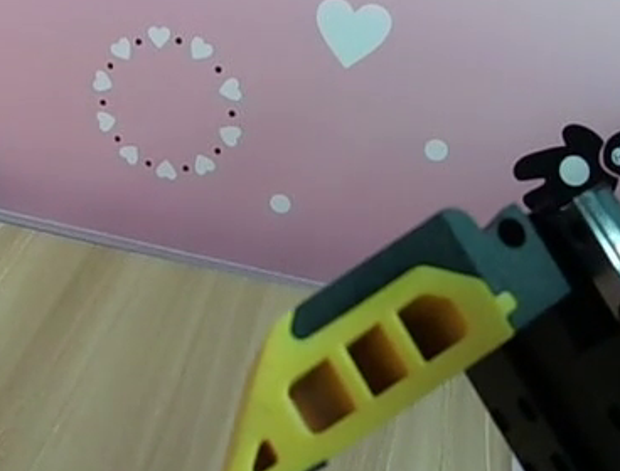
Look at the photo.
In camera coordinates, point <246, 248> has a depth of 79 centimeters.
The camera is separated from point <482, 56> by 63 centimeters.
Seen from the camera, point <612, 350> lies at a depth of 13 centimeters.
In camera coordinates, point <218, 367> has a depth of 60 centimeters.
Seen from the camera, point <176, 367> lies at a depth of 60 centimeters.
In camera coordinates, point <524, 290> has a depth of 12 centimeters.
